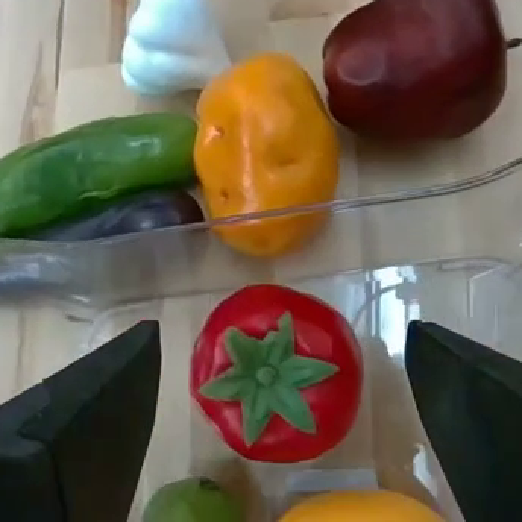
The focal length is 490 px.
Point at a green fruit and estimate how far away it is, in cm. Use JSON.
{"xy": [193, 499], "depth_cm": 19.7}
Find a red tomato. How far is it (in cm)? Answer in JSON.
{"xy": [273, 374], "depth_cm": 17.2}
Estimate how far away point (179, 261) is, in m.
0.259
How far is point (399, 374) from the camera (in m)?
0.226
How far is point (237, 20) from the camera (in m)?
0.282
